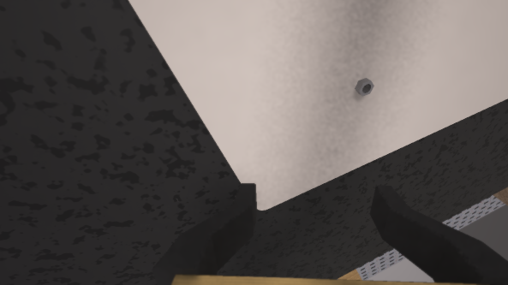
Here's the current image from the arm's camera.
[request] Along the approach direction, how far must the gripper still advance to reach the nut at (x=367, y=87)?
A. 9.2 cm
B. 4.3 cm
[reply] A
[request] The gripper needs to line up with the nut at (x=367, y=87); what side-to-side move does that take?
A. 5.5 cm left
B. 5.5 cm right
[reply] B
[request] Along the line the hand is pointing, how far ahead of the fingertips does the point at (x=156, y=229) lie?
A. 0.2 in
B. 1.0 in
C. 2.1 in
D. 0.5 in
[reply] C
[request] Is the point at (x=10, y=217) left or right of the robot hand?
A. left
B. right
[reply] A
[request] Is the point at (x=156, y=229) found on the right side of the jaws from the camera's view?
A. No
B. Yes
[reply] A
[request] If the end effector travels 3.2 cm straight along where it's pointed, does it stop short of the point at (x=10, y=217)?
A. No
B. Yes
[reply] A
